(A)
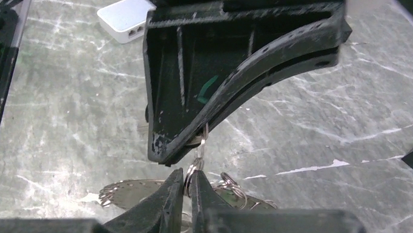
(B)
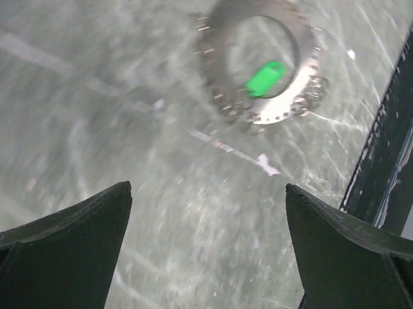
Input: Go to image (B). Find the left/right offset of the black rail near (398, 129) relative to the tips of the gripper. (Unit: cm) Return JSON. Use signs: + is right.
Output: {"right_cm": 24.8}
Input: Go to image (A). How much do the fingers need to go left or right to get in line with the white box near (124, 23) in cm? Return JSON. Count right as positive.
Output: {"right_cm": -11.1}
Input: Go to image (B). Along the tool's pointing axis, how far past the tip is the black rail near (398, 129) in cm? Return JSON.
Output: {"result_cm": 18.8}
